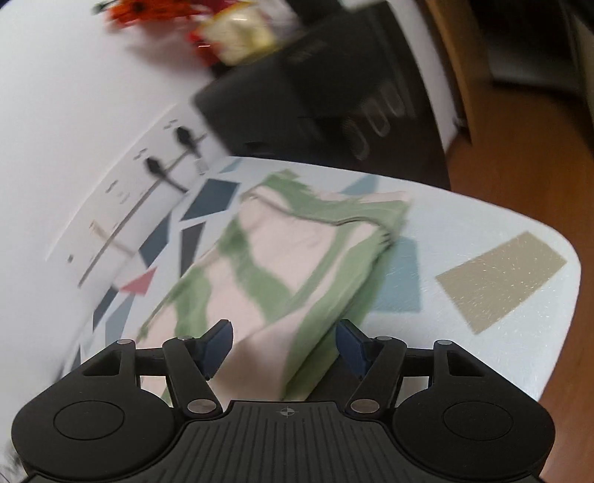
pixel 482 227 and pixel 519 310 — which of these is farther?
pixel 482 227

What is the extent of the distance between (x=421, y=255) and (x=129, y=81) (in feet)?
1.915

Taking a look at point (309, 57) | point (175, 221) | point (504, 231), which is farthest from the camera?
point (175, 221)

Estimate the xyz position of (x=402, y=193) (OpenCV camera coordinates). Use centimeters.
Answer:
(10.3, -5.5, 22.0)

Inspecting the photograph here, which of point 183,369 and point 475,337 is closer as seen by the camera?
point 183,369

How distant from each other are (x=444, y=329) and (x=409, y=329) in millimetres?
23

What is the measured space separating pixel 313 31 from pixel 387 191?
0.741 feet

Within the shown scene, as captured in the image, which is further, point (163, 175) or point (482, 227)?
point (163, 175)

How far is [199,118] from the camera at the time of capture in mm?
513

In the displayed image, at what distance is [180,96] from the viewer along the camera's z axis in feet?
1.572

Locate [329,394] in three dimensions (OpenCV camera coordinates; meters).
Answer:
(0.028, 0.084, 0.154)

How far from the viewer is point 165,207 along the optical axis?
21.37 inches

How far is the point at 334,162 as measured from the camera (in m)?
0.348

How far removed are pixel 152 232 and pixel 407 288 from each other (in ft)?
1.673

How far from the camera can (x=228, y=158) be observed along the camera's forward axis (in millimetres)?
523

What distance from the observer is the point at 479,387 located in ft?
0.176

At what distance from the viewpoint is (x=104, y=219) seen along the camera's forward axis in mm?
475

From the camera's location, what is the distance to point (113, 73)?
0.384 m

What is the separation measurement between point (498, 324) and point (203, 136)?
0.586 m

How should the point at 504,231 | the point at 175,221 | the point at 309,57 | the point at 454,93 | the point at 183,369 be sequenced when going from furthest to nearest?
the point at 454,93
the point at 175,221
the point at 309,57
the point at 504,231
the point at 183,369

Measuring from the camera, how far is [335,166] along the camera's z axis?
352 mm

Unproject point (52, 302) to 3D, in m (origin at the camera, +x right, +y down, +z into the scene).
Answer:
(-0.510, 0.100, 0.451)

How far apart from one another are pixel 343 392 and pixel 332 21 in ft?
1.349
